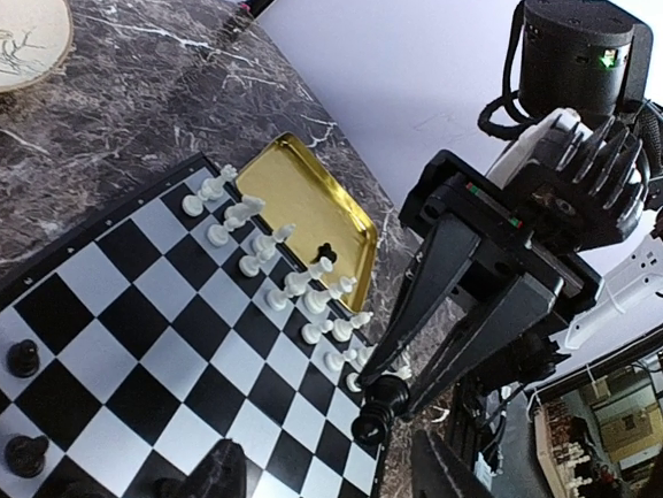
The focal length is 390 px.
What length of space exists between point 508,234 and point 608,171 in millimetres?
76

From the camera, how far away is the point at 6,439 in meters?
0.108

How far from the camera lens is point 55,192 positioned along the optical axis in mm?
198

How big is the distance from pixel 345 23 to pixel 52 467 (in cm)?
76.7

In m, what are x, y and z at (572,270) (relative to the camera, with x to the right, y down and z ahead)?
(0.108, 0.010, 0.154)

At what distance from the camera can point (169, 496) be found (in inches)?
5.86

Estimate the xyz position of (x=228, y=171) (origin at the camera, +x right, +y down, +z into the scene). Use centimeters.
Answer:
(-7.4, -5.5, 27.4)

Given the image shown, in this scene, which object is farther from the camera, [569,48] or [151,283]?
[151,283]

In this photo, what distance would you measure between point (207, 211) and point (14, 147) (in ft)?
0.479

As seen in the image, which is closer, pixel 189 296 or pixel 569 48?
pixel 569 48

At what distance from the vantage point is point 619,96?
15.8cm

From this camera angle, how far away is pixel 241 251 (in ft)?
0.935

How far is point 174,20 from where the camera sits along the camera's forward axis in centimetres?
40.9

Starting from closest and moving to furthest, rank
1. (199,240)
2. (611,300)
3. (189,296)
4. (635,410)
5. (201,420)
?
(201,420) < (189,296) < (199,240) < (611,300) < (635,410)

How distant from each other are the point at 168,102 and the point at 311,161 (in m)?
0.195

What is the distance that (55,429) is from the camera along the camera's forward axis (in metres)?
0.128

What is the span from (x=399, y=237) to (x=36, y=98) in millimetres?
511

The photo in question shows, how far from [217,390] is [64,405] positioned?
8.9 cm

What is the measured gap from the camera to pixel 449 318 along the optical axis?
60.9cm

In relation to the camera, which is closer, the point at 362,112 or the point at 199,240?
the point at 199,240

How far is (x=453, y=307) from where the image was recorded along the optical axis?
0.648 m

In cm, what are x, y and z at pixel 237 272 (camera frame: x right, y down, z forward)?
(-6.6, 1.6, 27.2)

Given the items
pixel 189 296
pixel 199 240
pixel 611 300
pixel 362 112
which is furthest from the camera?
pixel 362 112
